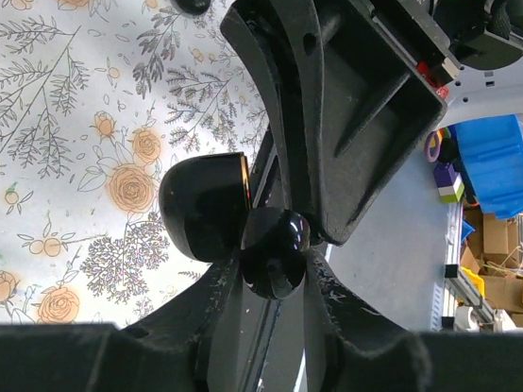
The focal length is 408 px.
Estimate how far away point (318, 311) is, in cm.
9.1
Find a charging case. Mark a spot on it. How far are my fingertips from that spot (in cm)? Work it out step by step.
Where the fingertips would meet: at (271, 258), depth ≈ 14.9 cm
Charging case: at (206, 206), depth ≈ 12.5 cm
Forward = object depth − fingertip depth = 12.5 − 14.9 = -2.4 cm
Right of the fingertips ≈ -2.0 cm
Down from the fingertips ≈ -1.9 cm
Total distance = √(forward² + right² + down²) = √((-2.4)² + (-2.0)² + (-1.9)²) = 3.7 cm
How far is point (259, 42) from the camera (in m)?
0.189
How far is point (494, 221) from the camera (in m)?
3.471
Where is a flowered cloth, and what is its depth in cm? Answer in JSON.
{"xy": [17, 119], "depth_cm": 27.7}
